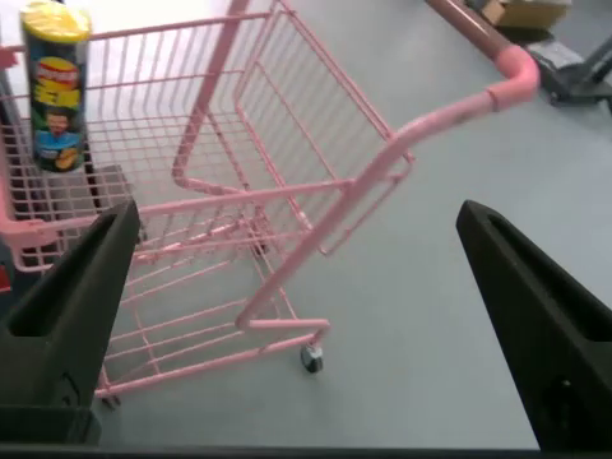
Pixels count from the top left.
(1) If you measured from the camera, would the spot at x=519, y=65 or the spot at x=431, y=28 be closer?
Solution: the spot at x=519, y=65
(2) What's the range from the camera to the spot at x=431, y=84 in m?
Solution: 2.27 meters
(3) Guess how far the spot at x=458, y=174 is from the lens. Measure in m.
Solution: 1.80 meters
(4) What depth does the camera see the spot at x=274, y=324 at in m?
Solution: 0.82 meters
(5) Find the distance between the spot at x=167, y=402 and the camera. Measure in m.
Solution: 0.97 meters
(6) Quick one: depth of the spot at x=546, y=55 in m?
Solution: 2.52 meters
(7) need distance the spot at x=519, y=65 to the spot at x=546, y=55
Measure in m.
Solution: 2.45 meters
